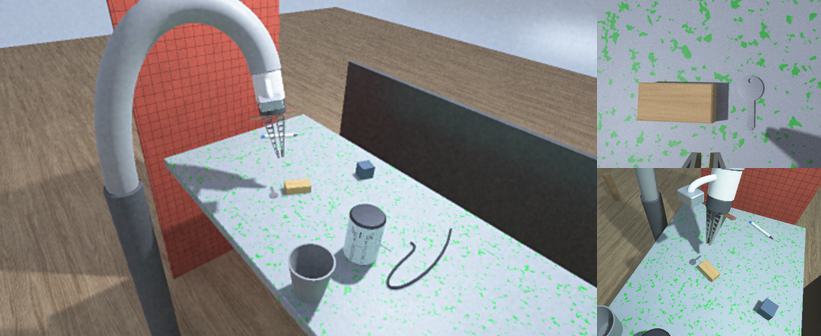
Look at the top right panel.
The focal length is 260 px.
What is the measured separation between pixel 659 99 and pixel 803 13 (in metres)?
0.15

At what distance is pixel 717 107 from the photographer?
241 mm

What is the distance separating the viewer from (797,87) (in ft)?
0.75

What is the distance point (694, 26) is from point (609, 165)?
0.513 feet

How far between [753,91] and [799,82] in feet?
0.14

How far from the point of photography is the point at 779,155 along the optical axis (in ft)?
0.75

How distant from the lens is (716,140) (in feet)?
0.78

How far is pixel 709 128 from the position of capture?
0.789 feet

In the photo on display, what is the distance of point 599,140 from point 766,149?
16.0cm

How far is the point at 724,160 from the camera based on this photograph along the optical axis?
23.6 cm

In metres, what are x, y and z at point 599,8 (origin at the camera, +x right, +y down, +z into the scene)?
(-0.110, -0.076, 0.268)

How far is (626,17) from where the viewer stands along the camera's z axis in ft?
0.86

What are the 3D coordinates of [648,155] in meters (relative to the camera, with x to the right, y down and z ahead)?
(-0.057, 0.068, 0.249)

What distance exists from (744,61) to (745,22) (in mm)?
36

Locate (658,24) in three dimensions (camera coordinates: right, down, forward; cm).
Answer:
(-4.9, -5.7, 25.6)

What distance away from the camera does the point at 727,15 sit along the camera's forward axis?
24.4 cm

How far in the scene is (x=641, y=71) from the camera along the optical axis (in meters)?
0.26
